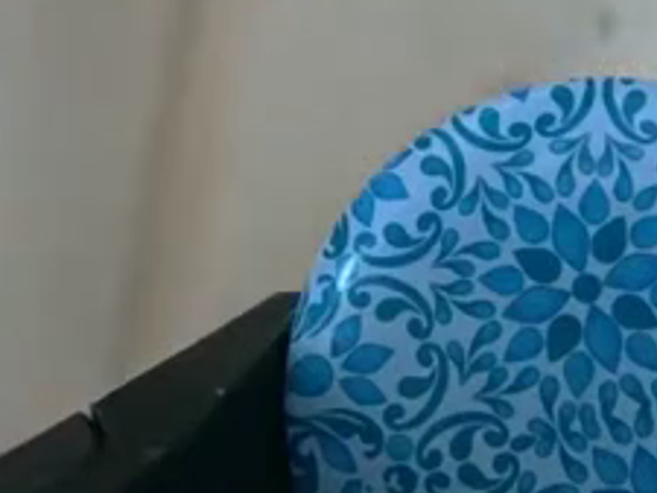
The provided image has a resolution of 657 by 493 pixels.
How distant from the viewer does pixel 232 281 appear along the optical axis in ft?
0.639

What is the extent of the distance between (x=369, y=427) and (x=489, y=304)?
0.016 metres

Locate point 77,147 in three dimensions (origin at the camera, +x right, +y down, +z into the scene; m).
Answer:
(-0.048, -0.020, 0.198)

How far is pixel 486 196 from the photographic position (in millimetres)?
91

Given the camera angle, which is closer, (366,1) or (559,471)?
(559,471)

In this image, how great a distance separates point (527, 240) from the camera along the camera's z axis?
90 millimetres

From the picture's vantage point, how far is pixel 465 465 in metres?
0.091

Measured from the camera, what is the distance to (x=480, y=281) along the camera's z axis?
0.091 metres

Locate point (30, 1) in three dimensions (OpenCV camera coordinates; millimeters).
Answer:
(-58, -49, 199)

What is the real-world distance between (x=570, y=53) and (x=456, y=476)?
119 millimetres

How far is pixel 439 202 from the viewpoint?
92 millimetres

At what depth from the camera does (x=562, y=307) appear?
89 millimetres

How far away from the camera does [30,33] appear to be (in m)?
0.199

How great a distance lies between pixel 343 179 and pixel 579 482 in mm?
111

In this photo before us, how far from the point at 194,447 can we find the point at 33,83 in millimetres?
140

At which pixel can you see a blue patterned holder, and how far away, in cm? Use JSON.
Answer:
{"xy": [608, 380], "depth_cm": 8.8}

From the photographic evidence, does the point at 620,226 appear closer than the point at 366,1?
Yes
